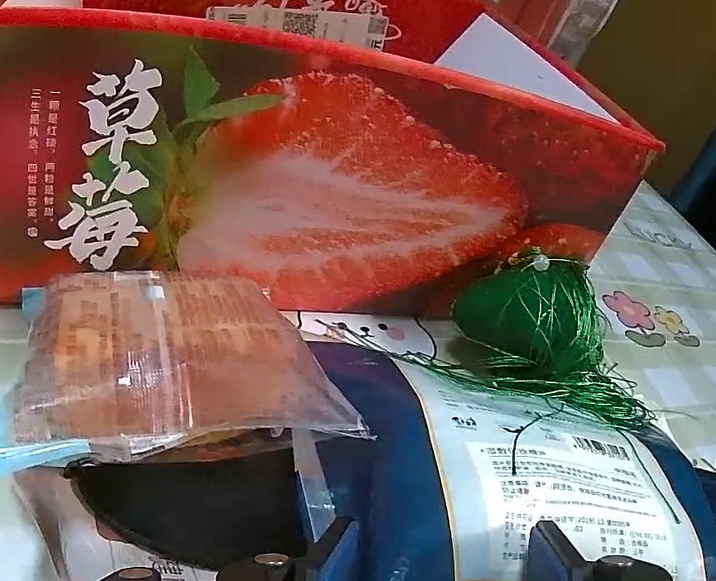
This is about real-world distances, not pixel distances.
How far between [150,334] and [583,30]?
579 mm

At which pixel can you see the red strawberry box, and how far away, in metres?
[289,158], 0.234 metres

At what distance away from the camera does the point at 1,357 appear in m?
0.220

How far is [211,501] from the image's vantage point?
168mm

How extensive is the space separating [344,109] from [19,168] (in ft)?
0.404

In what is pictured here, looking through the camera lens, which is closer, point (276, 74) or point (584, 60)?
point (276, 74)

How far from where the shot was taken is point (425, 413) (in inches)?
7.18

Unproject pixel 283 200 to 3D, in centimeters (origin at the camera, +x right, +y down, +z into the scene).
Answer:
(-3.0, -3.6, 24.5)

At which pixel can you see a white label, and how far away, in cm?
(535, 471), 16.9 cm

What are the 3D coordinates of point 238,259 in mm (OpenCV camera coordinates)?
(-51, -14, 260)

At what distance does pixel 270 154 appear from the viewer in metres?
0.230

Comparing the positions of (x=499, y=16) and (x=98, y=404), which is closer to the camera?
(x=98, y=404)

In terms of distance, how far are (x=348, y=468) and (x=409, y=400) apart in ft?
0.097

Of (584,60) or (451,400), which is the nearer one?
(451,400)

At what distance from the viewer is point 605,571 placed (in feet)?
0.299

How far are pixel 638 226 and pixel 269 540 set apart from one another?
0.475m

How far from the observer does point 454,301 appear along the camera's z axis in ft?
0.958

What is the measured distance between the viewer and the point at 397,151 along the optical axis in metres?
0.244

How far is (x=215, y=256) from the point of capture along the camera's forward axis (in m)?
0.255
